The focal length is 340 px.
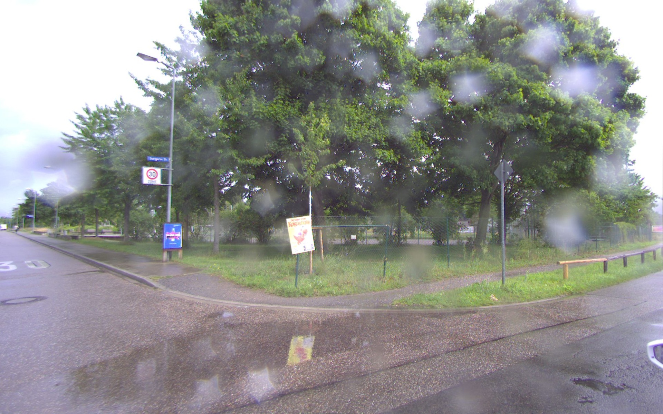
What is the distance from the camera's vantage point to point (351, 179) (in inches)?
779

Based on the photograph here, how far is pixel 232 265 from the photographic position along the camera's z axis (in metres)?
10.4

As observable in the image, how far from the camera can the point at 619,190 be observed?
31.0m

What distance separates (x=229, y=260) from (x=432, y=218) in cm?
2426

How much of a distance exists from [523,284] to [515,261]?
5791mm

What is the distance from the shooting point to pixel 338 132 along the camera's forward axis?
12.7 m

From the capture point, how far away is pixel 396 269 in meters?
9.60

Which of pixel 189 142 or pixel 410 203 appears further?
pixel 410 203

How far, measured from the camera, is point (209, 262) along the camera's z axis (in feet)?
37.1

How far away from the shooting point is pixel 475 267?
37.1 ft

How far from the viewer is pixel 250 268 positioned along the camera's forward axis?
9.26m

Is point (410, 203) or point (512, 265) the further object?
point (410, 203)

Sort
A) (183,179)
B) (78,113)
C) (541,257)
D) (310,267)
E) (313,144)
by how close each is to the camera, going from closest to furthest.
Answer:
1. (310,267)
2. (313,144)
3. (541,257)
4. (183,179)
5. (78,113)

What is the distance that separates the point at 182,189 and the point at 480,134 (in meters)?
14.3

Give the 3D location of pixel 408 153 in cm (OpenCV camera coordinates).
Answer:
(341, -249, 1552)

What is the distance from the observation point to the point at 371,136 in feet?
44.3

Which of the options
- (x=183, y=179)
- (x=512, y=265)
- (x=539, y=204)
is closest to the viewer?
(x=512, y=265)

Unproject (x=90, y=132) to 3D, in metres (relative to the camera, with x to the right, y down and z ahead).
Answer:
(-16.47, -4.99, 23.00)

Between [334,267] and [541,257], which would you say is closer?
[334,267]

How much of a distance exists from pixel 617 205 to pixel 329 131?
128 ft

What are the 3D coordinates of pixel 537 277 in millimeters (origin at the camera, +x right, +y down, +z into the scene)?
(5513, 1759, 9190)

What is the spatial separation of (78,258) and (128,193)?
11714 mm

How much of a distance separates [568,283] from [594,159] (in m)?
7.40
